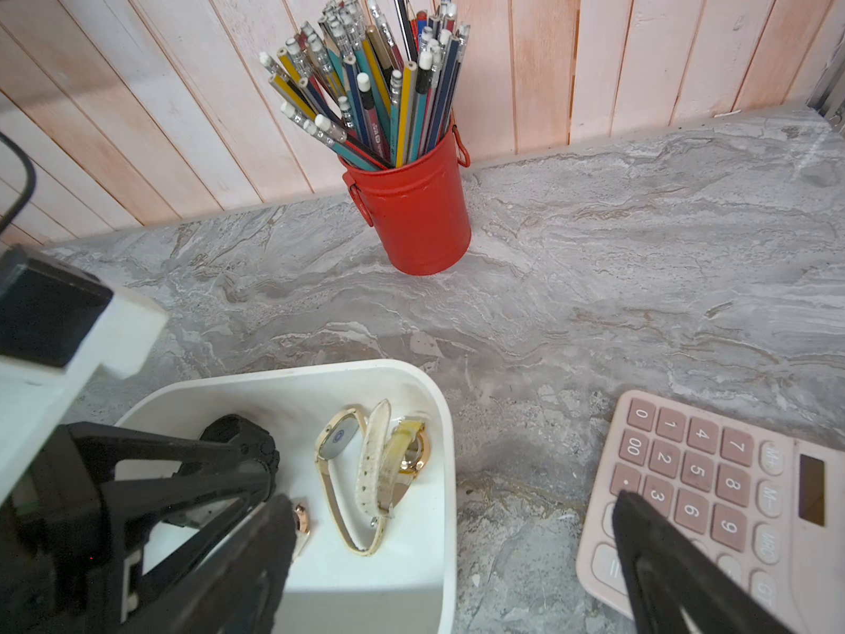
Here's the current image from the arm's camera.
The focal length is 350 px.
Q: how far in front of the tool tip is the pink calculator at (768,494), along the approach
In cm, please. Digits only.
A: 7.1
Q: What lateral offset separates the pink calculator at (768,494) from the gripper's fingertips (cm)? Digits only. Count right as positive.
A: +16.9
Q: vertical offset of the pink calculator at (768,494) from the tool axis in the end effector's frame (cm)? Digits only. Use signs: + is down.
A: +8.2
